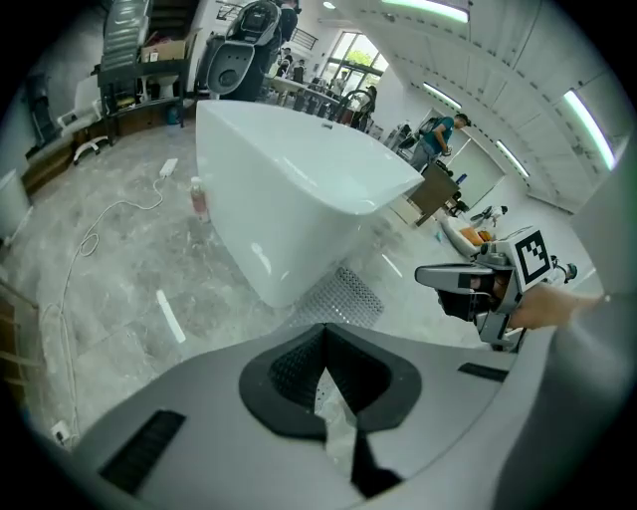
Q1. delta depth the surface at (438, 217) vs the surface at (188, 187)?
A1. 2.09m.

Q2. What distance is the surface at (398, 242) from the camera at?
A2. 1.40m.

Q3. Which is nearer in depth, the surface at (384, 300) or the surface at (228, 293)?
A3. The surface at (228, 293).

